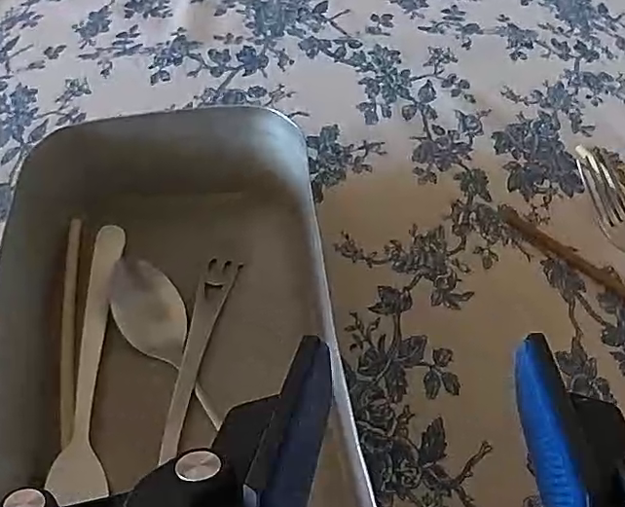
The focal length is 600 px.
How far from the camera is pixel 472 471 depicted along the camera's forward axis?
0.686ft

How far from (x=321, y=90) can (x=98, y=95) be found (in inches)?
5.41

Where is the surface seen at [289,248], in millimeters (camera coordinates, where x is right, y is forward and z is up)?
(-10, 271, 2)

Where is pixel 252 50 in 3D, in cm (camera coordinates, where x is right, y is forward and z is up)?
(-4.0, 35.8, 12.5)

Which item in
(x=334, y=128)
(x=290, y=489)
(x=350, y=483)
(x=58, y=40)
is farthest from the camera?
(x=58, y=40)

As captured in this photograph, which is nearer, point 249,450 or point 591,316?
point 249,450

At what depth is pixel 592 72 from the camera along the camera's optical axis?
0.362 metres

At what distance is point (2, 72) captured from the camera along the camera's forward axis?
361 millimetres

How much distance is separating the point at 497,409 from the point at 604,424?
0.483ft

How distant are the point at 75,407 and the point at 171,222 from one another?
0.327ft

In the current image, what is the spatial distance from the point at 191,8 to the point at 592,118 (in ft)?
0.936

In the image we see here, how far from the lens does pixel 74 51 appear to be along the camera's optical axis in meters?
0.374

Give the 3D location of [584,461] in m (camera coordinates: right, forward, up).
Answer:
(0.038, 0.076, -0.031)

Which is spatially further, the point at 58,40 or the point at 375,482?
the point at 58,40

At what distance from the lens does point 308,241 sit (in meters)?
0.269

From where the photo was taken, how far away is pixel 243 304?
254 millimetres

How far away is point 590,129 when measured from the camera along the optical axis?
32.4 centimetres

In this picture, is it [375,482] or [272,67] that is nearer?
[375,482]

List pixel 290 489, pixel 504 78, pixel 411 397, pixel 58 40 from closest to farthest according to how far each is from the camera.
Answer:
pixel 290 489 → pixel 411 397 → pixel 504 78 → pixel 58 40

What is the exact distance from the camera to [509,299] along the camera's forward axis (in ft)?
0.836

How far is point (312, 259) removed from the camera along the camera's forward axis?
0.265 meters

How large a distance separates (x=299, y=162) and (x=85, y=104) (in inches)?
6.56

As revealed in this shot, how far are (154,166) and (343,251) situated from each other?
96 mm
